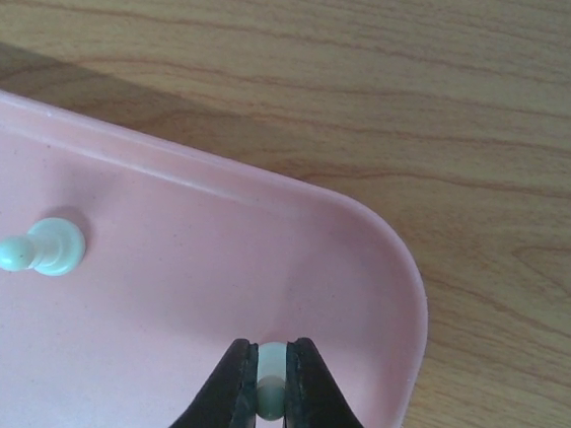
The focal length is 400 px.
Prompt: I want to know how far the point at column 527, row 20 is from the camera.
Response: around 11.6 cm

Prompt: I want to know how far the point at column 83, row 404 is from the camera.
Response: around 10.9 cm

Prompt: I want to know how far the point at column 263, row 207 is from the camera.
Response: around 11.0 cm

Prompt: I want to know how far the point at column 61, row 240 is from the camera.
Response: around 10.2 cm

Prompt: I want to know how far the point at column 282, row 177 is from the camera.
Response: around 10.0 cm

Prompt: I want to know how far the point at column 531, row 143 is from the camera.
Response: around 11.6 cm

